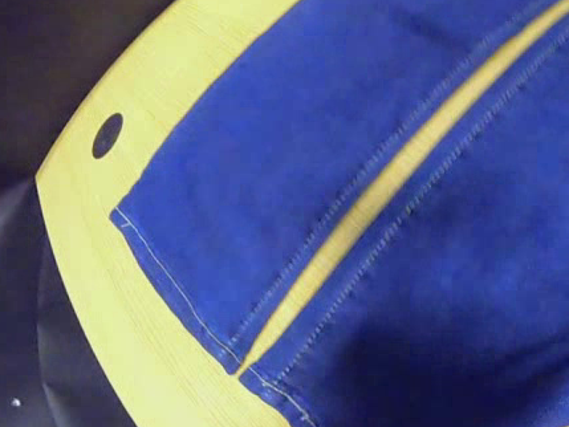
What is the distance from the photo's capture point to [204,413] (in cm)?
25.6

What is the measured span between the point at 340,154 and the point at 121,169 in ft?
0.757

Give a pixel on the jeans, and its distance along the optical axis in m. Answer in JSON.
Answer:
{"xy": [537, 219], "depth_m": 0.169}

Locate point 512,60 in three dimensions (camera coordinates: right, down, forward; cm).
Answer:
(11.8, -10.4, 20.1)

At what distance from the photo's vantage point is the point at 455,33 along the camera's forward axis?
0.228 metres

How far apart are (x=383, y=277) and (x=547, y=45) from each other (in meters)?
0.176

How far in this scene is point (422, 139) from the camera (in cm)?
21.7

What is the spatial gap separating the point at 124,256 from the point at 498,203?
289 millimetres

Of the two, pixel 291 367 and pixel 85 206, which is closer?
pixel 291 367

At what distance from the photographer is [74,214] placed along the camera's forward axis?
0.410 meters

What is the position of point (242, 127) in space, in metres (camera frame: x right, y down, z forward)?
(-0.032, -0.067, 0.295)

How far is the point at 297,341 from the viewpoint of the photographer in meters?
0.221

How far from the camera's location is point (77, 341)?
457 mm

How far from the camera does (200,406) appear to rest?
0.258 metres

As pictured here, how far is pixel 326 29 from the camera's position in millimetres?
285

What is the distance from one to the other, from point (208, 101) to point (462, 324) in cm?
25.7

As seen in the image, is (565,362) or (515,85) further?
(515,85)

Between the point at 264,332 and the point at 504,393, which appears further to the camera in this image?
the point at 264,332
